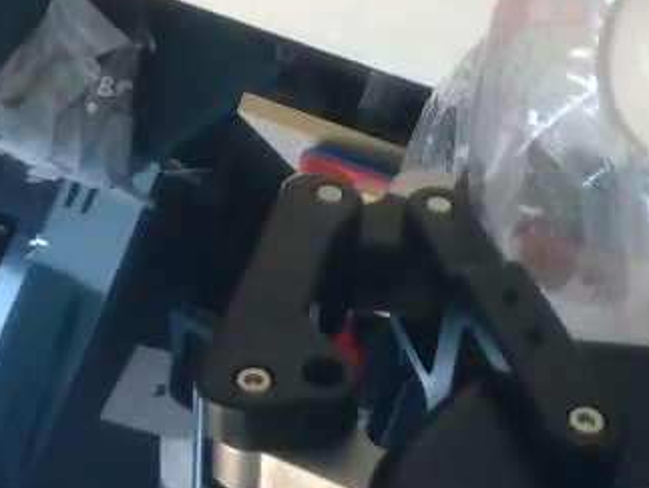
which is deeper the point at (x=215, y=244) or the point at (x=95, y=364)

the point at (x=95, y=364)

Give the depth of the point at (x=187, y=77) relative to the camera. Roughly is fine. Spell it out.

two hundred twenty-two centimetres

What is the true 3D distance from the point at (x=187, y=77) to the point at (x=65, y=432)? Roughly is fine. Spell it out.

two hundred ninety-three centimetres

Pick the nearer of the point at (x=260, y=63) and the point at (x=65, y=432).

the point at (x=260, y=63)

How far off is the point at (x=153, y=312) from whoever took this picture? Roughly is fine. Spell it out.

four hundred eighty-three centimetres

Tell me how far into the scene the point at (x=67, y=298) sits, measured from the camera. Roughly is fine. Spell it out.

four hundred ninety-eight centimetres

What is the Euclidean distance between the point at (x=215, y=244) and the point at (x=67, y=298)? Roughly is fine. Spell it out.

two hundred thirty-four centimetres

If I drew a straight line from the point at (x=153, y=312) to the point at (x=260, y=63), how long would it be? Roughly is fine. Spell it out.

two hundred seventy-two centimetres

